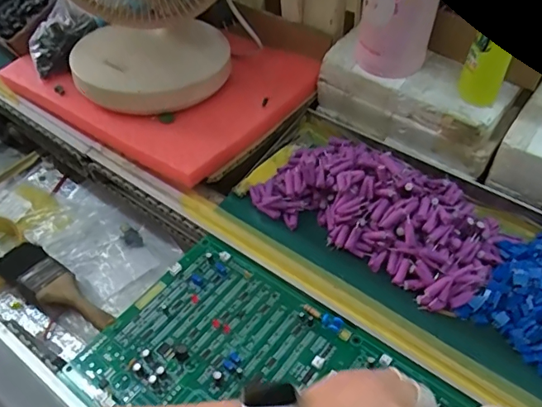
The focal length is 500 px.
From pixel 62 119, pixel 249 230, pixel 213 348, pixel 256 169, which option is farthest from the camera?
pixel 62 119

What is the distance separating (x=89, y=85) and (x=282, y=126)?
234mm

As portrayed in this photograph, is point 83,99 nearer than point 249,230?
No

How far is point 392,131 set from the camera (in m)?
0.601

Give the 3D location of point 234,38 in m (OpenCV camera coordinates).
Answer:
(-0.050, -0.222, 0.671)

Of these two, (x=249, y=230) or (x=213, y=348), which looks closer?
(x=213, y=348)

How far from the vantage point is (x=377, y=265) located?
46.9 centimetres

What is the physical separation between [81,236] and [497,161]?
49.4cm

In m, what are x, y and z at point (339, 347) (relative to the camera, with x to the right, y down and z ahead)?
(0.059, 0.124, 0.432)

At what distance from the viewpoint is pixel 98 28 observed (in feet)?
2.103

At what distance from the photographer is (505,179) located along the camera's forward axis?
1.774ft

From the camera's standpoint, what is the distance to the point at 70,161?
63.8cm

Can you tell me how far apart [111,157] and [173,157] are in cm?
9.7

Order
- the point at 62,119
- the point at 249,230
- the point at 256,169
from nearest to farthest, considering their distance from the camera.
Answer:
1. the point at 249,230
2. the point at 256,169
3. the point at 62,119

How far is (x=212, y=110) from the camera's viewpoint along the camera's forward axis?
57.8cm

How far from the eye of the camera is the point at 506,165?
532mm

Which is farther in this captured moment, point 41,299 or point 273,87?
point 273,87

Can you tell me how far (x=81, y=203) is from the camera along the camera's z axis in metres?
0.656

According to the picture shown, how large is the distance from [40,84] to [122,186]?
185 millimetres

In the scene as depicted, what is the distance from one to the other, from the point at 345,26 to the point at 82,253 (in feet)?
1.422

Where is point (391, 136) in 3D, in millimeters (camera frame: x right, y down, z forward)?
(146, -81, 605)

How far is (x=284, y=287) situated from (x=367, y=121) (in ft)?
0.827

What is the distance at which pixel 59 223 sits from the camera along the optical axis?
0.627m
